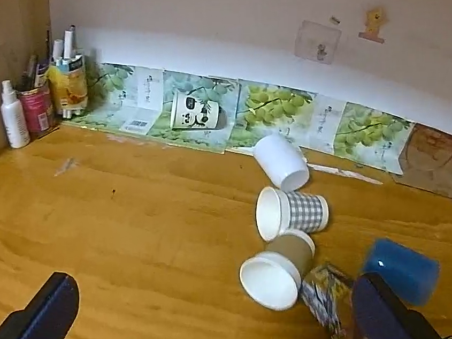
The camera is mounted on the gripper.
1. Which half of the photo could you skip when looking for the blue cup seen at (412,273), left or right?
left
2. Suppose this picture is shown in an ordinary, unmirrored preview. Does the blue cup seen at (412,273) appear on the left or right side of the white cup seen at (281,159)?
right
3. Which of the blue cup seen at (412,273) or the white cup seen at (281,159) leaves more empty space between itself and the bottom of the image?
the white cup
